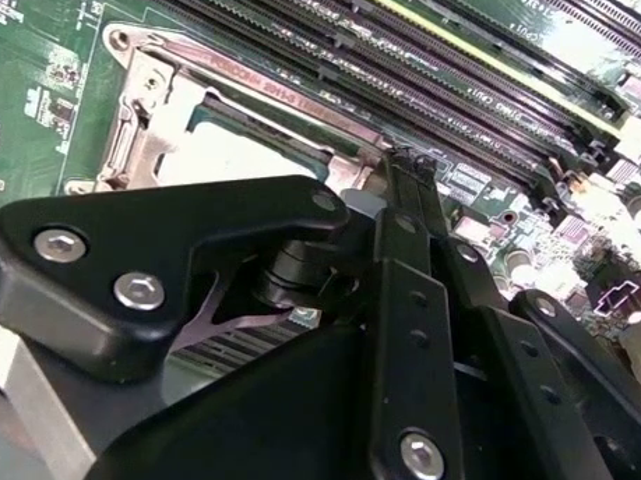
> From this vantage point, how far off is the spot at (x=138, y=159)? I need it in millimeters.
169 millimeters.
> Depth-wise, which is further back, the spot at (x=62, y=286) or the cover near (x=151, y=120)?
The cover near (x=151, y=120).
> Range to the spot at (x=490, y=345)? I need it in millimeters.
92 millimeters.
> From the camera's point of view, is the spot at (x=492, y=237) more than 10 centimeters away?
Yes.
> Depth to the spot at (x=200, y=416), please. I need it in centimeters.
6.6 centimeters.
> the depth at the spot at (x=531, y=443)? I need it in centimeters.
7.3 centimeters.
